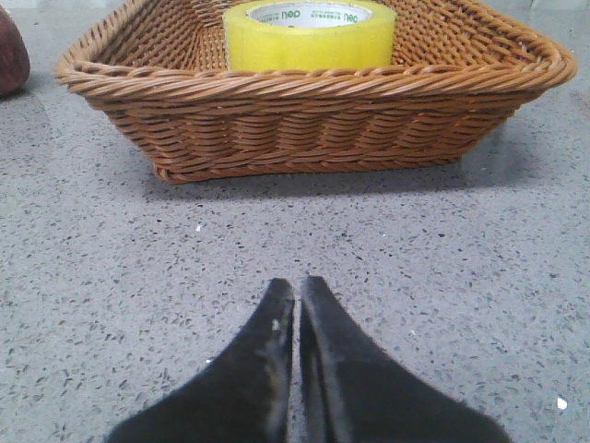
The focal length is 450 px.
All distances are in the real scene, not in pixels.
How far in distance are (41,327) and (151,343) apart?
0.141 ft

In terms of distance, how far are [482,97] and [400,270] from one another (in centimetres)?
8.7

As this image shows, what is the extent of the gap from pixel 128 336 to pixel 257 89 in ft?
0.35

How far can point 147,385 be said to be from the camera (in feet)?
0.49

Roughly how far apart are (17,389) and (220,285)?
75 mm

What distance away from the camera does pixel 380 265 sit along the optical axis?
0.640ft

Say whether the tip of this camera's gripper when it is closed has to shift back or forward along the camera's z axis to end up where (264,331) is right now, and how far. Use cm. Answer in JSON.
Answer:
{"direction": "back", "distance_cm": 3.3}

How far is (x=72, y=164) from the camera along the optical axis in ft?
0.87

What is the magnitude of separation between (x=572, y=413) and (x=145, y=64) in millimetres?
283

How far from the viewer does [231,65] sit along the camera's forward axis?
28.2 cm

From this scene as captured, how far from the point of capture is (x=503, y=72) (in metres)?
0.20

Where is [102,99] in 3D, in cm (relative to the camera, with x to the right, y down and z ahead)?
(-8.0, -4.3, 19.0)

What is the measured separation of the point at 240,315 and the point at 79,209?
11.0 centimetres

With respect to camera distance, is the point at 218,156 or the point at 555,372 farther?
the point at 218,156

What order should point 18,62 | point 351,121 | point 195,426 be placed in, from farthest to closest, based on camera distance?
point 18,62
point 351,121
point 195,426

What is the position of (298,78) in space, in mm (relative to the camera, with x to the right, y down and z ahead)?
(1, -52, 190)

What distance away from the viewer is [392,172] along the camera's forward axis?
25.8 centimetres

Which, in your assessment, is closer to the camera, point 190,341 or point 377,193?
point 190,341

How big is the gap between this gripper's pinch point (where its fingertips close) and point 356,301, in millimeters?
66

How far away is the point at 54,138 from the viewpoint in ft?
0.95

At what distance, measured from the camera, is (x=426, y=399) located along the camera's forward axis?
0.06 meters

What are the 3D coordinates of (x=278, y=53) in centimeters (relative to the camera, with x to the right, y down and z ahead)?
(-0.9, -8.3, 25.5)

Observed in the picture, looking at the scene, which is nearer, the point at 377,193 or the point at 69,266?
the point at 69,266

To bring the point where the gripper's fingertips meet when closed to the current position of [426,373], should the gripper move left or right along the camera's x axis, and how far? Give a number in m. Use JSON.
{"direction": "right", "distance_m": 0.044}

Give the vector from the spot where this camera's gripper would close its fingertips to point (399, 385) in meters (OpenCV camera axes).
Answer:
(0.015, -0.007, -0.051)

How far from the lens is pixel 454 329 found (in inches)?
6.57

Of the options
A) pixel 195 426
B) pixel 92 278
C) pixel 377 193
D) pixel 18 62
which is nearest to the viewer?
pixel 195 426
